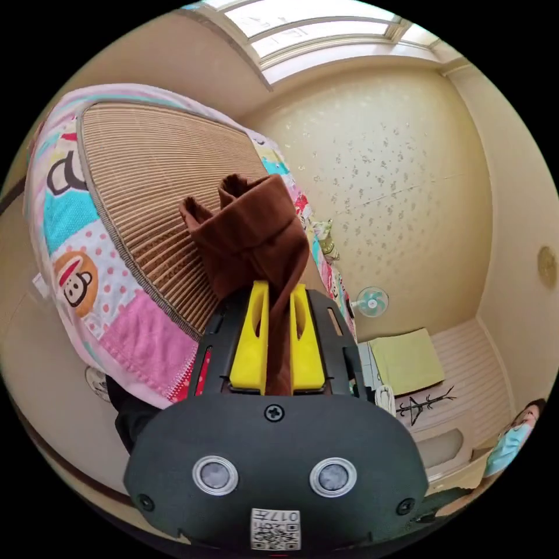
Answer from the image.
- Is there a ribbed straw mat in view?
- yes
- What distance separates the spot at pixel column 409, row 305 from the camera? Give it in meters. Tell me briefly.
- Somewhere near 2.16 meters.
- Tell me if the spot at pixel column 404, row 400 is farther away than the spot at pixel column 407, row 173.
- yes
